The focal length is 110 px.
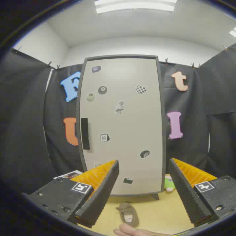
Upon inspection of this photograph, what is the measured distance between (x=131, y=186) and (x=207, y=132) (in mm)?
1014

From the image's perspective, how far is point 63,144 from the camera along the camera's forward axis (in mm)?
1031

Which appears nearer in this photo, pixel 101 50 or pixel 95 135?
pixel 95 135

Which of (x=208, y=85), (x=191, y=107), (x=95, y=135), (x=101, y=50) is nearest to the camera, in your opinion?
(x=95, y=135)

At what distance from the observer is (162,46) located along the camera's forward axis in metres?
1.252

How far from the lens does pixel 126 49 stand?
4.496 feet

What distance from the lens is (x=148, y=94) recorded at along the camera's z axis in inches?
17.03

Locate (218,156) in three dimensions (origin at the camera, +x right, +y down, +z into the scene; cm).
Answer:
(97.4, 44.5, 64.3)

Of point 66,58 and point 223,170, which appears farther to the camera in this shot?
point 66,58

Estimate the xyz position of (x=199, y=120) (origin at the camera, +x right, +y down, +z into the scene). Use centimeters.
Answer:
(86.6, 2.6, 91.6)

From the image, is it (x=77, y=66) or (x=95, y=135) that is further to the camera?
(x=77, y=66)

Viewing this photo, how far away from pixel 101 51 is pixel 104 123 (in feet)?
5.513

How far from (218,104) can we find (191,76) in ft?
1.856

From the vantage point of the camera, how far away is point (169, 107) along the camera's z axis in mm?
1083

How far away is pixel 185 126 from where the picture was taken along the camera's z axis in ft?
3.390

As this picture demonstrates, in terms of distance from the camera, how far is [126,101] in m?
0.441

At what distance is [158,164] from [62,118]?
1082 millimetres

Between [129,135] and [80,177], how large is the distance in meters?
0.347

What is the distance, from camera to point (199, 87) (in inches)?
36.15

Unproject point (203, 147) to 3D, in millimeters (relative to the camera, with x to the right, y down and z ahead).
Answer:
(920, 377, 864)

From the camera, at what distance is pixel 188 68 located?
103.0cm

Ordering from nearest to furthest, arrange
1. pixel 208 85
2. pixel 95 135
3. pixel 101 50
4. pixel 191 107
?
1. pixel 95 135
2. pixel 208 85
3. pixel 191 107
4. pixel 101 50

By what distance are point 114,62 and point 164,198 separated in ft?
2.924
